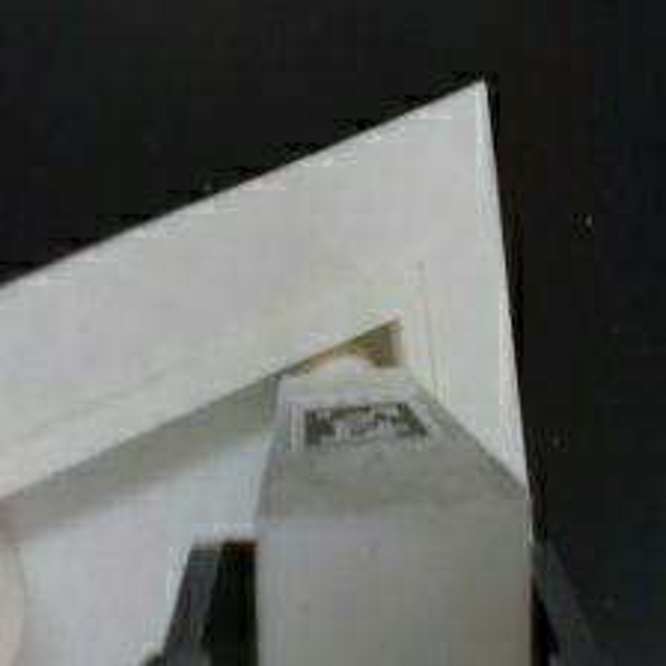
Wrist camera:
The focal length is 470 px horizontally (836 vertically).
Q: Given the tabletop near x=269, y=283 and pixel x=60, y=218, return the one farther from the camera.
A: Pixel x=60, y=218
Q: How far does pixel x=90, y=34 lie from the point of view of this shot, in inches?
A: 5.2 in
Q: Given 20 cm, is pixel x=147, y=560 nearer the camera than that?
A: Yep
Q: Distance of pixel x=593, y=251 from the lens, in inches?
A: 5.9 in
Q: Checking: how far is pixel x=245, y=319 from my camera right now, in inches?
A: 4.5 in
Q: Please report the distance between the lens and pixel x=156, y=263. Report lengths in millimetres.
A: 112 mm
